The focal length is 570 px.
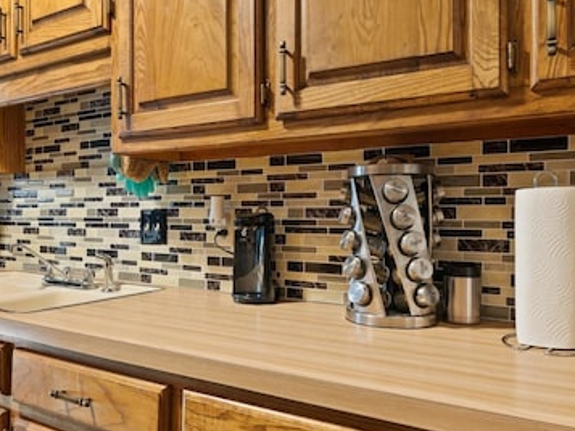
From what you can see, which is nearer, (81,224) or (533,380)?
(533,380)

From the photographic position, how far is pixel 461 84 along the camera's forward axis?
1.05 m

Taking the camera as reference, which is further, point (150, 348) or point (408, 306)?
point (408, 306)

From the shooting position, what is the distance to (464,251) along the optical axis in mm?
1360

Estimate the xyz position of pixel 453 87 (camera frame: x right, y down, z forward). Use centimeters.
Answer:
(29, -23, 106)

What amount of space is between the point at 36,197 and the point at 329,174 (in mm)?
1283

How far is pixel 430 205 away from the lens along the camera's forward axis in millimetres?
1247

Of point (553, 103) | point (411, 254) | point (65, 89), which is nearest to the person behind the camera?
point (553, 103)

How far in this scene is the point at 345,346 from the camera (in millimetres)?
1049

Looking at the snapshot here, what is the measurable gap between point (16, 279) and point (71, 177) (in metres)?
0.45

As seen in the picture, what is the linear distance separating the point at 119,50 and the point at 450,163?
2.90ft

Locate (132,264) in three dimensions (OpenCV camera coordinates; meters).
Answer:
(-0.53, 0.17, 1.89)

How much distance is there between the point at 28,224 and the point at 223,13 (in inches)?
53.7

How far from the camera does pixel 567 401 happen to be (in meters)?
0.76

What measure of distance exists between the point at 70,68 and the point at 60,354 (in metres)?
0.88

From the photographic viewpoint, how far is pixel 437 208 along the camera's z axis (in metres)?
1.28

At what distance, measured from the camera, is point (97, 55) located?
155 cm

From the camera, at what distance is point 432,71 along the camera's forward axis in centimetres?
107

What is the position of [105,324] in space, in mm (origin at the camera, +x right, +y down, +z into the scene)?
(-394, 235, 1192)

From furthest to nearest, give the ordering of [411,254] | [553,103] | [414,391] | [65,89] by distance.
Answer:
[65,89]
[411,254]
[553,103]
[414,391]

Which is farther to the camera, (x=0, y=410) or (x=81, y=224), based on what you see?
(x=81, y=224)

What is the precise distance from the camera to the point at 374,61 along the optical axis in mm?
1122

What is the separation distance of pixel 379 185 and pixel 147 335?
0.57m
